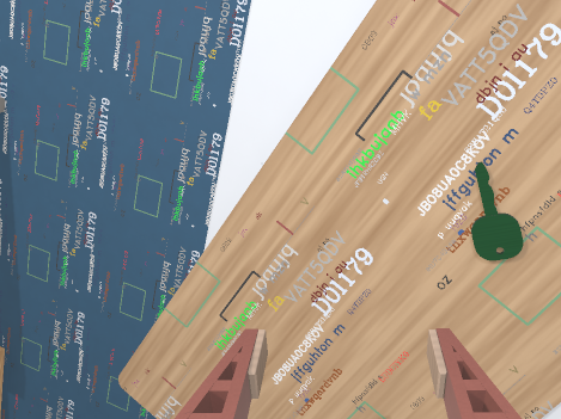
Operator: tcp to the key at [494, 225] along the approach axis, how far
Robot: approx. 4 in
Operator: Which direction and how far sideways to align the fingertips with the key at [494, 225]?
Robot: right by 3 in
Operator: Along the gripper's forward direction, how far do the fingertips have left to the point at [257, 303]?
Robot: approx. 4 in
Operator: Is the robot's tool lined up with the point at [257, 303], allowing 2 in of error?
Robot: no
